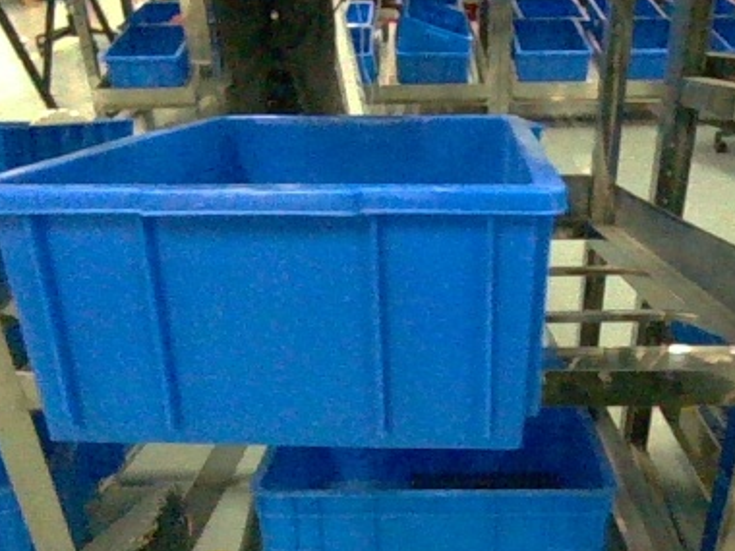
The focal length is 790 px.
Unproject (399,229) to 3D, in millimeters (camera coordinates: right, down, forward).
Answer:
(18, -26, 444)

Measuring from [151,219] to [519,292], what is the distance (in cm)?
21.4

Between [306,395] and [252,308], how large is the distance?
65 millimetres

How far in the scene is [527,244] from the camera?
0.45 meters

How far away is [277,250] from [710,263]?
585 millimetres

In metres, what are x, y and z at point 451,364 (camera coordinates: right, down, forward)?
(0.051, 0.054, 0.472)

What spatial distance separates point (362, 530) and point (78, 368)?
483 mm

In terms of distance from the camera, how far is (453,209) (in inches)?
16.90

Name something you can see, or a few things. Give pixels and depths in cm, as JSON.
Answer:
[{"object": "big bin", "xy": [269, 281], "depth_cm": 46.8}]

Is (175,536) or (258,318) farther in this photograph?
(258,318)

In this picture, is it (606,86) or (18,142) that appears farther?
(606,86)

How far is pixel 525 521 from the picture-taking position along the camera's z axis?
0.87m

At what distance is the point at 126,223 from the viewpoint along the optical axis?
467mm

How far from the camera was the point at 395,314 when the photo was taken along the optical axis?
1.526ft

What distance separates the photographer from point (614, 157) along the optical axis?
1.27 meters

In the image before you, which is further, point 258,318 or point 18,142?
point 18,142

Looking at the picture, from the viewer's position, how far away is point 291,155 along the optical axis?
923 millimetres

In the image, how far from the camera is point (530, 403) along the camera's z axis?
49.1 centimetres
